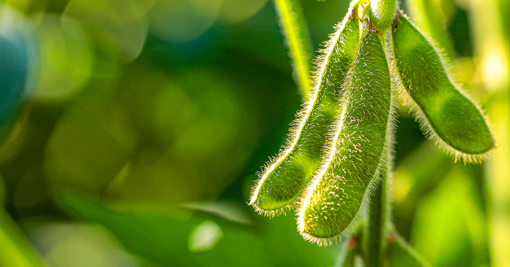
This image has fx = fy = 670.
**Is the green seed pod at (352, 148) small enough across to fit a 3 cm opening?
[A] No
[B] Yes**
B

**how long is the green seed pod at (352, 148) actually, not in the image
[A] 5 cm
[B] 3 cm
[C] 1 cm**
A

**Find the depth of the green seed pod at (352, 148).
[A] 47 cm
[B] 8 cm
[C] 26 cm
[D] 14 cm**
D

